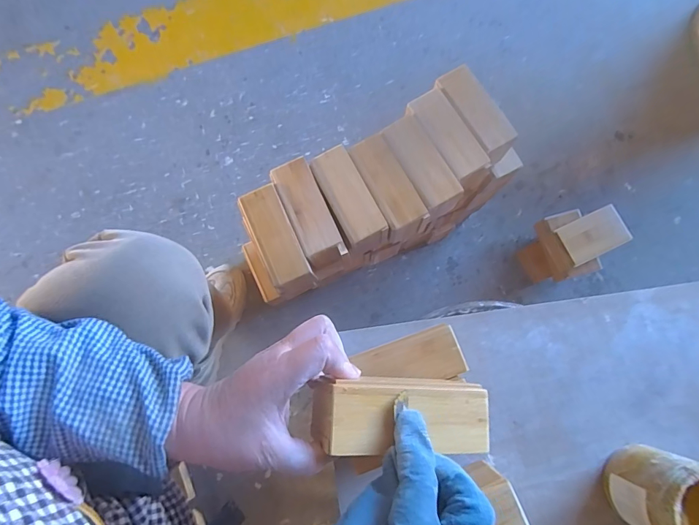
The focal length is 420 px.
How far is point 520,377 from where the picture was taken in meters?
0.477

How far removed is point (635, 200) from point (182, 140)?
1.026 meters

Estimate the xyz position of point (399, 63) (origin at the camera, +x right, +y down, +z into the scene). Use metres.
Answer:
(0.120, -0.475, 0.997)

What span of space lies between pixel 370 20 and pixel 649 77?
67.7 cm

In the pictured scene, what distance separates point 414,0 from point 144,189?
2.603ft

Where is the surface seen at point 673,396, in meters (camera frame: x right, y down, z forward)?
(0.370, 0.153, 0.476)

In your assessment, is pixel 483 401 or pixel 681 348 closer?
pixel 483 401

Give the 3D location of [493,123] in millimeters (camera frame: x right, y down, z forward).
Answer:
(188, -181, 544)

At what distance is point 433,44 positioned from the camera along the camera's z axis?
100.8 cm

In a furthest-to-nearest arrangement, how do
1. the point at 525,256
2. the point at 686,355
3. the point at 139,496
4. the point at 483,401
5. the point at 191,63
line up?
1. the point at 191,63
2. the point at 525,256
3. the point at 686,355
4. the point at 139,496
5. the point at 483,401

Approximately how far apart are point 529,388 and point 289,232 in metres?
0.334

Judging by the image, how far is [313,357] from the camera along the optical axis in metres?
0.293

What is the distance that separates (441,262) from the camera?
2.944ft

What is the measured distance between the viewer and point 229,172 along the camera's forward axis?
94.0 centimetres

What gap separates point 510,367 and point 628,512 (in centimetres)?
17.3

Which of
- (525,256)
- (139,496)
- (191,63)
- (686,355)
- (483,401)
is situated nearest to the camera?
(483,401)

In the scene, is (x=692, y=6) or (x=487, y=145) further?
(x=692, y=6)

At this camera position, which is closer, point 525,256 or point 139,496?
point 139,496

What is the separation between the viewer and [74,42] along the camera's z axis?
40.52 inches

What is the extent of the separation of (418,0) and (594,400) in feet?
3.248

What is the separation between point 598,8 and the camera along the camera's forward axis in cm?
104.7

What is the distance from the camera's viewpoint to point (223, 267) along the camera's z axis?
0.861 m

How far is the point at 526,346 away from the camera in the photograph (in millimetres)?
484
